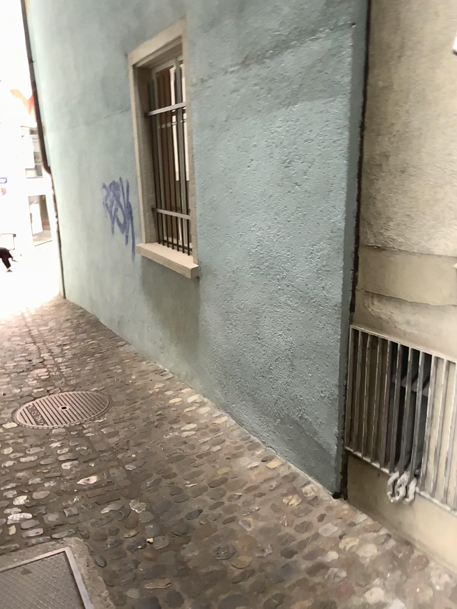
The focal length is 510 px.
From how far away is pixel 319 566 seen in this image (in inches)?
82.7

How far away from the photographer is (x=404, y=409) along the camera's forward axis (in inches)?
83.0

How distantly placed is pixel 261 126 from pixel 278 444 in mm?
1794

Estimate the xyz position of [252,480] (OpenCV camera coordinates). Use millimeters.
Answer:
(134, 990, 2740)

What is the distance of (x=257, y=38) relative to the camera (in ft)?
8.45

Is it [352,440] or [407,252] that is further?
[352,440]

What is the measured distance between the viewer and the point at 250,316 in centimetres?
307

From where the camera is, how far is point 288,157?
2.47 m

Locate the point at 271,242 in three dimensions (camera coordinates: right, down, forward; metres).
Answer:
(0.24, -0.30, 2.74)

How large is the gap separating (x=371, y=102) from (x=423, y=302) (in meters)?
0.82

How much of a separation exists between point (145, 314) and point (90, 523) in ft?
8.59

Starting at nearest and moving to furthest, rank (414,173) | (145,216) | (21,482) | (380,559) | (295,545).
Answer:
(414,173) → (380,559) → (295,545) → (21,482) → (145,216)

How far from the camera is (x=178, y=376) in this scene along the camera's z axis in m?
4.37

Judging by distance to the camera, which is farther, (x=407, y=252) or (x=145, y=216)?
(x=145, y=216)

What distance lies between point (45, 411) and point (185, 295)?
1.39 m

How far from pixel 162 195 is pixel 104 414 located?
6.20ft

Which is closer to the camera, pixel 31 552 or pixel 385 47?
pixel 385 47

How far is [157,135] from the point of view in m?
4.32

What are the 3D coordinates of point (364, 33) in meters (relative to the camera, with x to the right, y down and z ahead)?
(0.54, -1.04, 2.00)

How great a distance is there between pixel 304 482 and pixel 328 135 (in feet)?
5.73

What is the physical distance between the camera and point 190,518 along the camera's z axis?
2.47m

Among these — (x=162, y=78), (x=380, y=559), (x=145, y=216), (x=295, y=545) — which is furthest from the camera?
(x=145, y=216)

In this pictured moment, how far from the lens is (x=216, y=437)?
3.26 m
